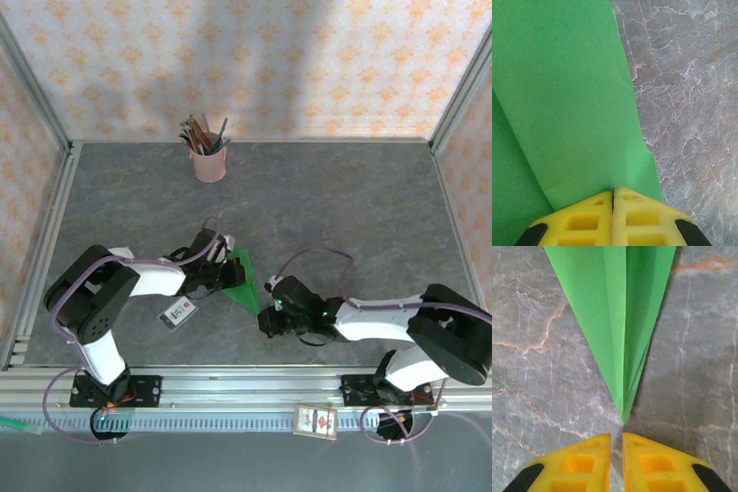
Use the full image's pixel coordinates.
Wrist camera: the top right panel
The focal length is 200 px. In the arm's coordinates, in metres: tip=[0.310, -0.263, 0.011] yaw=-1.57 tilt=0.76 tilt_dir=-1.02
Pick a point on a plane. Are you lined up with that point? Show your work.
Plane: at (554, 102)
Going straight down, the gripper lands at: (614, 197)
Gap right in the picture ≈ -0.030 m
Gap up in the picture ≈ 0.044 m
Picture right, in the arm's axes = (cos(yaw), sin(yaw)) = (cos(-1.57), sin(-1.57)) = (0.001, -1.000)
Picture up, in the arm's axes = (-sin(yaw), cos(yaw)) = (1.000, 0.001)
Move = gap right · picture right + gap up · picture up = -0.030 · (0.001, -1.000) + 0.044 · (1.000, 0.001) = (0.044, 0.030) m
Goal = tip + move = (0.310, -0.263) + (0.044, 0.030) = (0.354, -0.233) m
Distance to move = √(0.044² + 0.030²) = 0.053 m
Lined up (within 0.02 m)? 0.053 ≥ 0.02, so no
